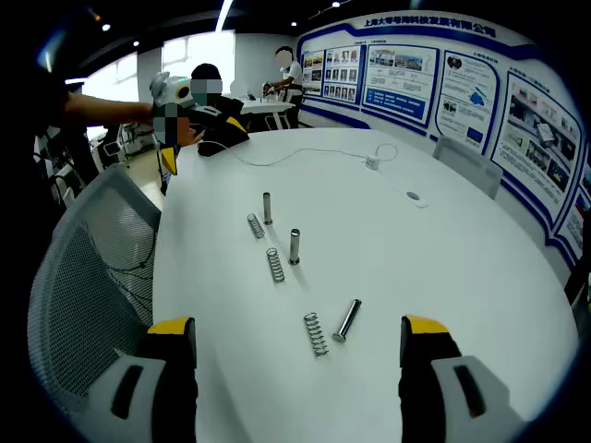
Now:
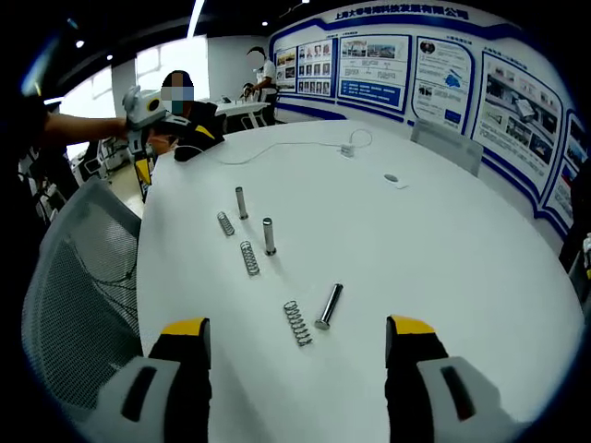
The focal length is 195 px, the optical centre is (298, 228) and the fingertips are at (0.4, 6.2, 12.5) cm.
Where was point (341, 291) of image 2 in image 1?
[359, 306]
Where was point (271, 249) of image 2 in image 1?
[295, 259]
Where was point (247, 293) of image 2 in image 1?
[271, 300]
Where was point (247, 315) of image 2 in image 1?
[269, 322]
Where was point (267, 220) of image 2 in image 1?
[295, 231]
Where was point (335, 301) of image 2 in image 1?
[353, 316]
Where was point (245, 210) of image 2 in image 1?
[270, 216]
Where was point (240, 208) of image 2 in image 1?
[265, 213]
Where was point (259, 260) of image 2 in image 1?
[284, 268]
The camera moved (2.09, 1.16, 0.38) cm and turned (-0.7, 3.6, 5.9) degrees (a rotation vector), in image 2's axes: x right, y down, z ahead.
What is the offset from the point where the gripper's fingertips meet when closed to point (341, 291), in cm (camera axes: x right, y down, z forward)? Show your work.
Match in image 1: (359, 306)
Lens distortion: too large to triangulate
Depth ≈ 22.2 cm
Right of the camera ≈ 5.1 cm
Down from the camera ≈ 7.5 cm
Offset = (right, down, depth) - fingertips = (5.1, 7.5, 22.2) - (0.4, 6.2, 12.5) = (4.7, 1.3, 9.7) cm
Between the fingers? no
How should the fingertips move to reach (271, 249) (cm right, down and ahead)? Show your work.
Match in image 1: (295, 259)
Lens distortion: small
Without the rotation = (295, 259) rotated by (0.7, -3.6, -5.9) degrees = (286, 257)
Shift in x = 286 - 271 = 15 px
Pixels from centre = 286 - 298 = -12 px
Depth = (focal length × move right - pixels from centre × move ahead) / shift = (195 × 2.09 - (-12) × 0.38) / 15 = (407.55 - (-4.56)) / 15 = 412.11 / 15 = 27.5 cm
Right of the camera = (x - centre x) × depth / focal length = (271 - 298) × 27.5 / 195 = -3.8 cm
Down from the camera = (y - centre y) × depth / focal length = (249 - 228) × 27.5 / 195 = 3.0 cm
Offset = (right, down, depth) - fingertips = (-3.8, 3.0, 27.5) - (0.4, 6.2, 12.5) = (-4.2, -3.2, 15.0) cm
Between the fingers? no
